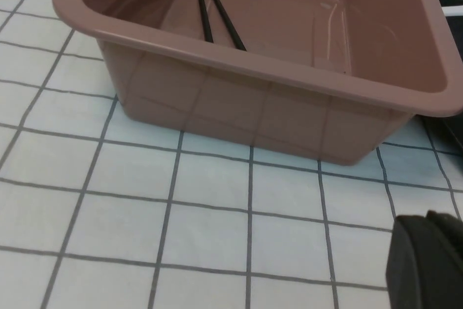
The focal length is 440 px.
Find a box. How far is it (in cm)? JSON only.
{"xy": [260, 67], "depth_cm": 22.0}
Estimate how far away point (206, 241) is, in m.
0.246
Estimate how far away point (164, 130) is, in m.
0.298
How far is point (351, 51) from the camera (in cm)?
41.8
